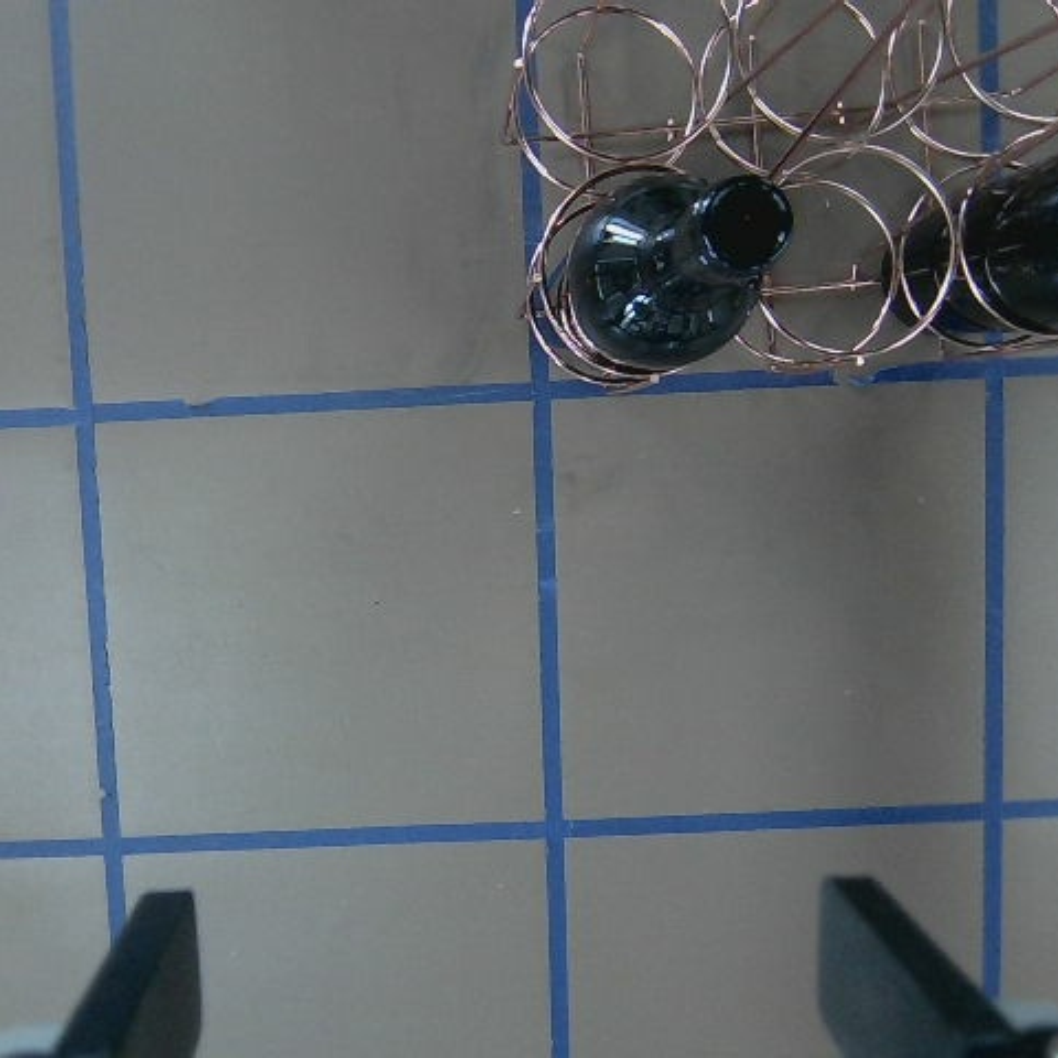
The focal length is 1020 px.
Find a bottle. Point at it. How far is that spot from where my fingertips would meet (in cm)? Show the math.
Where the fingertips would meet: pixel (503, 905), depth ≈ 16.0 cm
Bottle: pixel (673, 303), depth ≈ 35.6 cm
Forward = object depth - fingertip depth = 35.6 - 16.0 = 19.6 cm
Right of the fingertips ≈ 7.3 cm
Down from the fingertips ≈ -13.7 cm
Straight-line distance = √(forward² + right² + down²) = √(19.6² + 7.3² + (-13.7)²) = 25.0 cm
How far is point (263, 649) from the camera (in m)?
0.555
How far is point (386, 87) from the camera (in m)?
0.529
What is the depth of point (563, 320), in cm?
44.1
